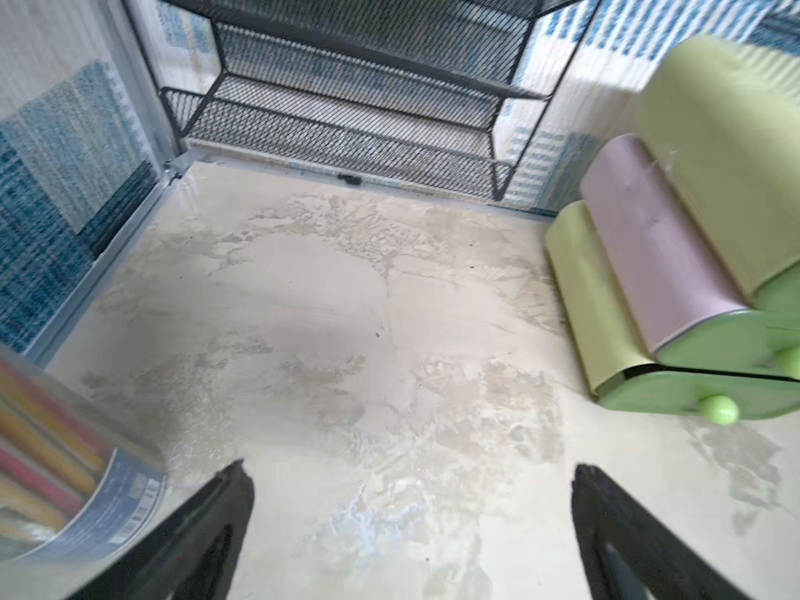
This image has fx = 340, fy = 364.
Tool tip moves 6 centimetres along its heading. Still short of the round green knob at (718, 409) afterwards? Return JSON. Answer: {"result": true}
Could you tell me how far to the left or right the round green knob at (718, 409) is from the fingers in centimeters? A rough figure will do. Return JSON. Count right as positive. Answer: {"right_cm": 26}
